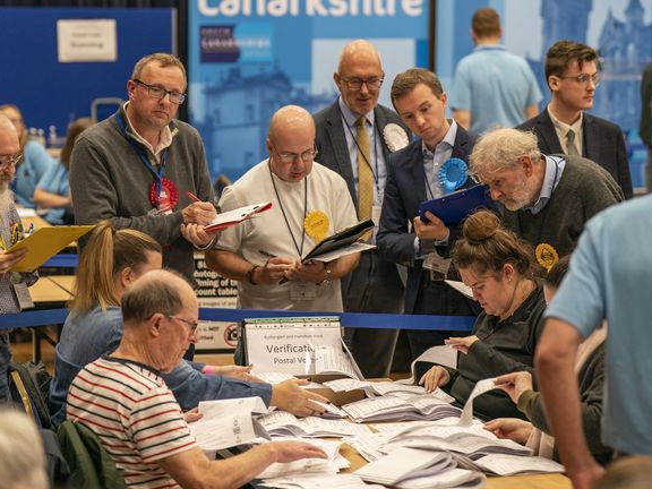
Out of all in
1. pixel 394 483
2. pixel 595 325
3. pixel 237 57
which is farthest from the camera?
pixel 237 57

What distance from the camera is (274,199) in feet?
16.5

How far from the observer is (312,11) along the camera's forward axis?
1005 cm

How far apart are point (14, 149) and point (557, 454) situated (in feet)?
7.62

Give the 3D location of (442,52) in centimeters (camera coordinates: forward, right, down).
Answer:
(1018, 97, -161)

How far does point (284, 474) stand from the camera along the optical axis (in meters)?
3.32

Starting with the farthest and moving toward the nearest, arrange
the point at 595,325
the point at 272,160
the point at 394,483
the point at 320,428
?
1. the point at 272,160
2. the point at 320,428
3. the point at 394,483
4. the point at 595,325

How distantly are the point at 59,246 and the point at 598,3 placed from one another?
22.7 ft

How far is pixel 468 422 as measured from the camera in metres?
3.74

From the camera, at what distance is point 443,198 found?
4.72 m

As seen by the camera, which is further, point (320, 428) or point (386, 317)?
point (386, 317)

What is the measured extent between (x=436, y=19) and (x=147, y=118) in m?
5.71

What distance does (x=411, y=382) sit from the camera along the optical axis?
4.43 meters

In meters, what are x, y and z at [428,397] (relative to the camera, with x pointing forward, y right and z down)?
(4.17, 0.35, 0.53)

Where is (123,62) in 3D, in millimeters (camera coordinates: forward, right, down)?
(10132, -1677, -1508)

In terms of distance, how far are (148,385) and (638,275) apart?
4.39 ft

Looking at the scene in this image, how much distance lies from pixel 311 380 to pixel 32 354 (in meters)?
3.86

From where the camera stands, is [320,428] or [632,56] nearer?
[320,428]

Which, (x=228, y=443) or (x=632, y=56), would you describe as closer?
(x=228, y=443)

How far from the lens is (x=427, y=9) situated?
10.1m

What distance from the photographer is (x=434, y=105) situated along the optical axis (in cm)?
511

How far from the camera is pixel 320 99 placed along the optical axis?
400 inches

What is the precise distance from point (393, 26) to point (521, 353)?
6414 mm
